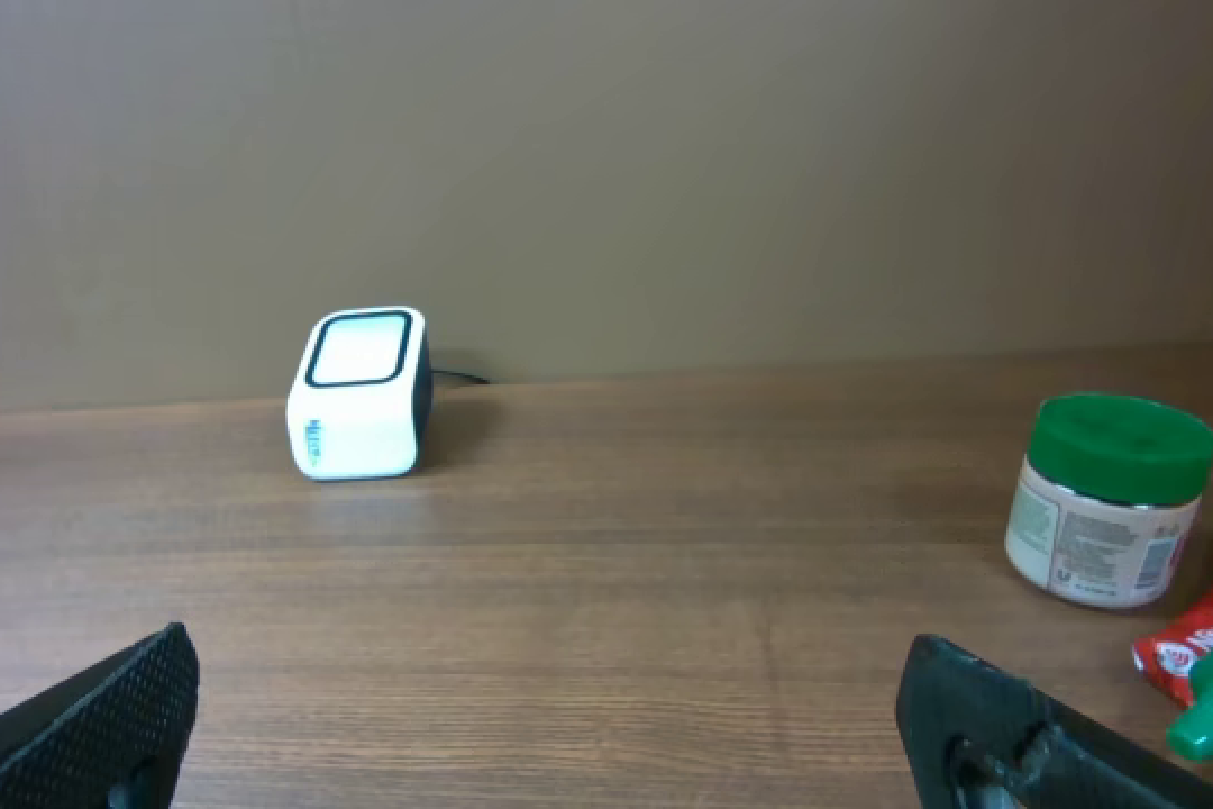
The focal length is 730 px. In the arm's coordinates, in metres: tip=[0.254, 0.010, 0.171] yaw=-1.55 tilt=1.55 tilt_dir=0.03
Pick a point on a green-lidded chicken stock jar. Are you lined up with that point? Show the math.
Green-lidded chicken stock jar: at (1122, 450)
Where the gripper would land, going straight down: below the image
Offset right in the image ≈ 0.243 m
Offset up in the image ≈ 0.211 m
Image right, in the arm's axes = (cos(yaw), sin(yaw)) = (cos(-1.55), sin(-1.55)) = (0.021, -1.000)
Image up, in the arm's axes = (-sin(yaw), cos(yaw)) = (1.000, 0.021)
Move = offset right · image right + offset up · image up = 0.243 · (0.021, -1.000) + 0.211 · (1.000, 0.021) = (0.216, -0.239) m
Goal = tip + move = (0.254, 0.010) + (0.216, -0.239) = (0.470, -0.229) m
Distance to move = √(0.216² + (-0.239)²) = 0.322 m
Lined up (within 0.02 m)? 0.322 ≥ 0.02, so no
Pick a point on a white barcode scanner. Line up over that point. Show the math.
White barcode scanner: at (358, 405)
Where the gripper would land, going straight down: below the image
Offset right in the image ≈ -0.147 m
Offset up in the image ≈ 0.377 m
Image right, in the arm's axes = (cos(yaw), sin(yaw)) = (cos(-1.55), sin(-1.55)) = (0.021, -1.000)
Image up, in the arm's axes = (-sin(yaw), cos(yaw)) = (1.000, 0.021)
Move = offset right · image right + offset up · image up = -0.147 · (0.021, -1.000) + 0.377 · (1.000, 0.021) = (0.374, 0.155) m
Goal = tip + move = (0.254, 0.010) + (0.374, 0.155) = (0.628, 0.165) m
Distance to move = √(0.374² + 0.155²) = 0.405 m
Lined up before the move (within 0.02 m)? 0.405 ≥ 0.02, so no
